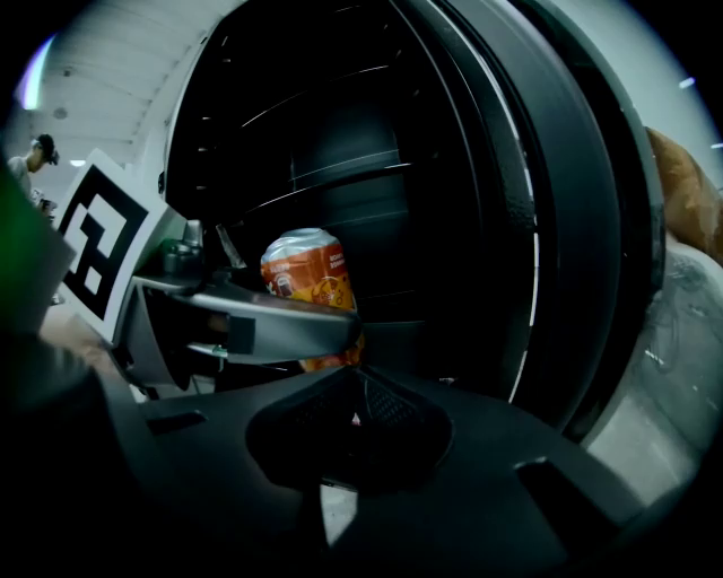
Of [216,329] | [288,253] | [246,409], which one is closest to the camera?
[246,409]

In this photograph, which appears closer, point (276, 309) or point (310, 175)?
point (276, 309)

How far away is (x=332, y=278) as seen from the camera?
0.11 metres

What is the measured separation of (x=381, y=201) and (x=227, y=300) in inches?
14.48

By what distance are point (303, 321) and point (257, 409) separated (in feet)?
0.14

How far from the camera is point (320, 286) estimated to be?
0.10 metres

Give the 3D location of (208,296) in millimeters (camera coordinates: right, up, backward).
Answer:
(-65, -4, -58)

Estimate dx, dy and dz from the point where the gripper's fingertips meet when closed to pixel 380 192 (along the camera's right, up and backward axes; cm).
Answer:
(4.8, 26.2, -24.5)

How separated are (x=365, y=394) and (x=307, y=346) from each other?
0.151 feet

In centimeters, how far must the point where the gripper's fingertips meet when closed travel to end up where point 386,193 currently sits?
36.0

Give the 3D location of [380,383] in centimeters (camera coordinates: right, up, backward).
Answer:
(0.9, -5.0, -8.0)

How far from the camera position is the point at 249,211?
0.18m

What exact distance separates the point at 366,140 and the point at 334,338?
442 mm

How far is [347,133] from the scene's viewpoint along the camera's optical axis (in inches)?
13.13

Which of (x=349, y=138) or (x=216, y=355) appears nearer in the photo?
(x=216, y=355)

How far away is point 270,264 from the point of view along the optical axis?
9.8cm

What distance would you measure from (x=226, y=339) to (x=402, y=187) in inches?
15.49

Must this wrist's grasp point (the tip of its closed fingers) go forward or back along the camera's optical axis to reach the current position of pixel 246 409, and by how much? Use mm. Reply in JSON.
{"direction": "back", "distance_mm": 62}

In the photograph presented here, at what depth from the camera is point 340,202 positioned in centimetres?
37.9

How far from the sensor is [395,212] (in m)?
0.35

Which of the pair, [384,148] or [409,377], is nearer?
[409,377]

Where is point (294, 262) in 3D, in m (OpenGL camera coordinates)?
(-0.040, 0.014, -0.095)

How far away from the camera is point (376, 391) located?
82mm

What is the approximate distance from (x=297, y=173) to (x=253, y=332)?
46.3cm

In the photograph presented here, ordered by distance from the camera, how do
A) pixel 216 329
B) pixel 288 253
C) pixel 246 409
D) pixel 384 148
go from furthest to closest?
pixel 384 148 > pixel 288 253 > pixel 216 329 > pixel 246 409

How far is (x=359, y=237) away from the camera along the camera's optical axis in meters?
0.39

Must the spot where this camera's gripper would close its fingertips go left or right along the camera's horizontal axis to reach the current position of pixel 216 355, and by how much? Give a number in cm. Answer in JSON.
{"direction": "left", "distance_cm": 6.2}
